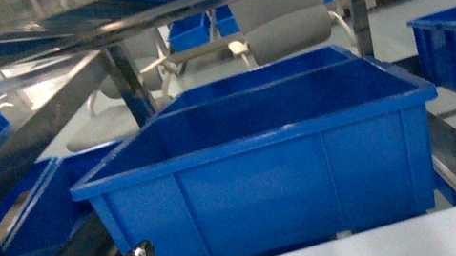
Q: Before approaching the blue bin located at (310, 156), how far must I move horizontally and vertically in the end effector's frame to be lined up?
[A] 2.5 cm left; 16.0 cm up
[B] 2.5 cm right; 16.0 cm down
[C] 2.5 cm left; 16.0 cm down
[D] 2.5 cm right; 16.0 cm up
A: [B] 2.5 cm right; 16.0 cm down
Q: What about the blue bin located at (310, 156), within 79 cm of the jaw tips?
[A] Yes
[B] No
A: [A] Yes
